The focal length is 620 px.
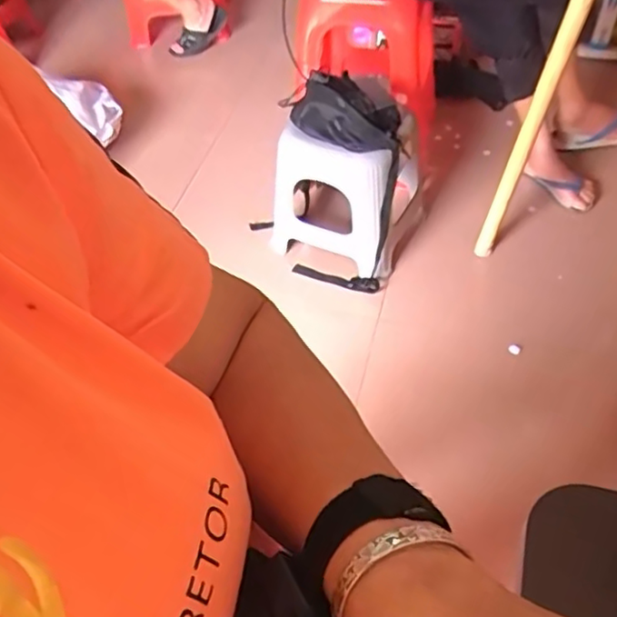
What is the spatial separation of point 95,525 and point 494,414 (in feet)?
4.466

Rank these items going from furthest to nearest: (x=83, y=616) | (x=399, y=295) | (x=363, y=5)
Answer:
(x=399, y=295)
(x=363, y=5)
(x=83, y=616)

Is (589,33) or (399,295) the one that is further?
(589,33)

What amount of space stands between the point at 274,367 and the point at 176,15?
211.7 cm

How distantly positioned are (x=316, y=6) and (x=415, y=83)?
0.296 metres

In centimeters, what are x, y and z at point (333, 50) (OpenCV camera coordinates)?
(7.2, -73.2, 180.8)

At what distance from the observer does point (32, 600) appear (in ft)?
0.546

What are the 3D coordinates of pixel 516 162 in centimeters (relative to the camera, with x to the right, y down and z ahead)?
(46.4, -32.4, 138.3)

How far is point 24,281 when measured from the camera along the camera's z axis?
0.189 meters

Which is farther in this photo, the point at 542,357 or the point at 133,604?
the point at 542,357

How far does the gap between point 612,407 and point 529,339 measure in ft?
0.858

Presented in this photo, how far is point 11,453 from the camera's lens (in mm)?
176

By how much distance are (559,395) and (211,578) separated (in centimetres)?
136.0

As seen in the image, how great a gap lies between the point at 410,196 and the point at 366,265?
0.290m

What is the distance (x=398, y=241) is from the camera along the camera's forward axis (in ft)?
5.410

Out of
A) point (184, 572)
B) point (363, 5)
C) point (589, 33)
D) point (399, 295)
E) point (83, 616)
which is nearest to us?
point (83, 616)

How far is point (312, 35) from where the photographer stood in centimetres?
145.6

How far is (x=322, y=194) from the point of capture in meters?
1.719

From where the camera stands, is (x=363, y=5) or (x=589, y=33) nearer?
(x=363, y=5)

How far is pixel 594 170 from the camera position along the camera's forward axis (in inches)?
65.83

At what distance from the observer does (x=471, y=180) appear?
1719 millimetres

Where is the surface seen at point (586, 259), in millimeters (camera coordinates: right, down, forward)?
(717, -125, 1583)

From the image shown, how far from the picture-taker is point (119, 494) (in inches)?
7.57
